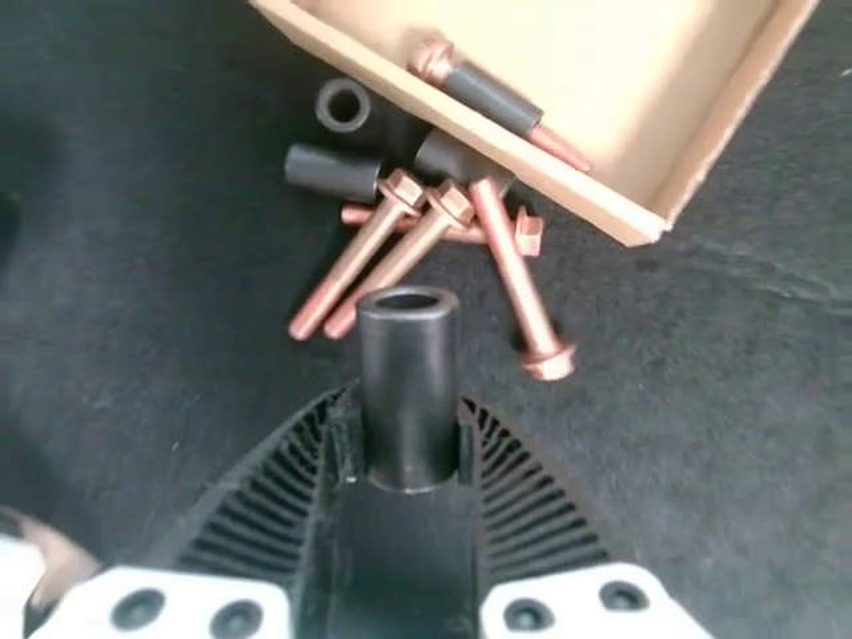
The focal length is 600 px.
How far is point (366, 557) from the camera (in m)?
0.243
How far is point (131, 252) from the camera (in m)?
0.245
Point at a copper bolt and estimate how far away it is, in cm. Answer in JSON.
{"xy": [404, 193], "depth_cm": 21.5}
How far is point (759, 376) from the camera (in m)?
0.223
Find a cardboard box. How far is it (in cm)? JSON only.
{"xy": [648, 83], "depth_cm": 22.1}
